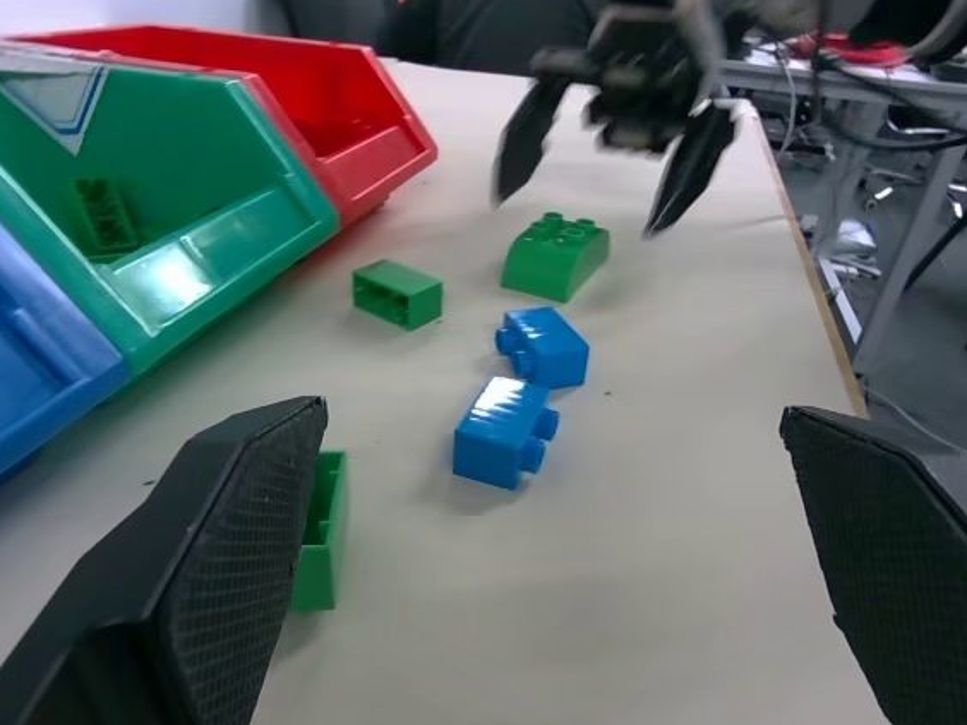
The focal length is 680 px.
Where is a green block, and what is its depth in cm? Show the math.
Location: (554, 257)
Endpoints: (513, 245), (598, 267)
Apparent size = √((598 − 513)² + (267 − 245)²) = 88 px
Actual size ≈ 4.1 cm
Depth = focal length × actual size ÷ apparent size = 680 × 4.1 ÷ 88 = 31.7 cm
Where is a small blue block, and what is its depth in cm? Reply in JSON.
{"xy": [547, 352], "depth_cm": 22.8}
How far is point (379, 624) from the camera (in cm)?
14.5
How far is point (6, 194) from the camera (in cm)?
16.6
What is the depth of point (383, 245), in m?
0.33
